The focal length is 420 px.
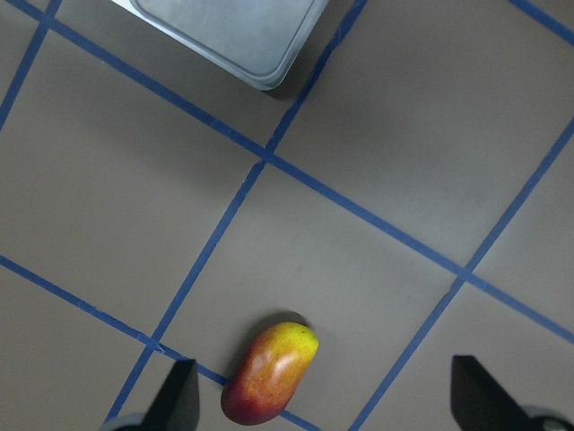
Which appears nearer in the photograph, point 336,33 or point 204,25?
point 204,25

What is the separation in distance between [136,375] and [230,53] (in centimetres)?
34.8

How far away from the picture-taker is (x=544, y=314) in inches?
17.01

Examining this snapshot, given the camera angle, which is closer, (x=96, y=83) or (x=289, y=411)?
(x=96, y=83)

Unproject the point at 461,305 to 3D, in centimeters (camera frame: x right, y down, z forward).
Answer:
(17.9, 9.2, 43.2)

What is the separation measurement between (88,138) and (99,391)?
0.274 meters

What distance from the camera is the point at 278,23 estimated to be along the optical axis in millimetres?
351

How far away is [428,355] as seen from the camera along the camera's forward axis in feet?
1.455

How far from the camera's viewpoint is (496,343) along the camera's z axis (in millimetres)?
439

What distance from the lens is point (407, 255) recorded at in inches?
16.67

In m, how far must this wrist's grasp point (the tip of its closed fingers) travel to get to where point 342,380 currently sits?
0.316

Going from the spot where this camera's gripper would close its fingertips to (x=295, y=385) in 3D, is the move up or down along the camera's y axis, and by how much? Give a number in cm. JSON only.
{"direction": "down", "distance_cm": 10.7}

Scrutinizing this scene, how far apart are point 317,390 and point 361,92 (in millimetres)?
314

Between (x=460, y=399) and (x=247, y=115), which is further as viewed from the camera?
(x=247, y=115)

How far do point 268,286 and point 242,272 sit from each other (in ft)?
0.101

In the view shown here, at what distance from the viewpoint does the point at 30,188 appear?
0.416 meters

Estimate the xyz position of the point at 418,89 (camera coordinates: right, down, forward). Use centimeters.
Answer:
(12.2, -12.1, 39.3)

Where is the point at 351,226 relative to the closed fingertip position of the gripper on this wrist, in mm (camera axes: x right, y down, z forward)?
(50, -48, 259)

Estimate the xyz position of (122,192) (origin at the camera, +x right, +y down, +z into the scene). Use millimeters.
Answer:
(-167, -25, 415)

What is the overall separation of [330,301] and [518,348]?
0.207m

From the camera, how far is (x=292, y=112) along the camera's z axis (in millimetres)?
398

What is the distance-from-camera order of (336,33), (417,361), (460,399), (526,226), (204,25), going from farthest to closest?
1. (417,361)
2. (526,226)
3. (336,33)
4. (204,25)
5. (460,399)

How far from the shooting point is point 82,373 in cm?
45.4

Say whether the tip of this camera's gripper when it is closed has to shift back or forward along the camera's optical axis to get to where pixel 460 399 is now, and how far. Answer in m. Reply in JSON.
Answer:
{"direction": "back", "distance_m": 0.023}

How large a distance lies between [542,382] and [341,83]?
15.01 inches

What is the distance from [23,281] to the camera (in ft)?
1.429

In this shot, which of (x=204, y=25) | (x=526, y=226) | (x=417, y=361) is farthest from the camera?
(x=417, y=361)
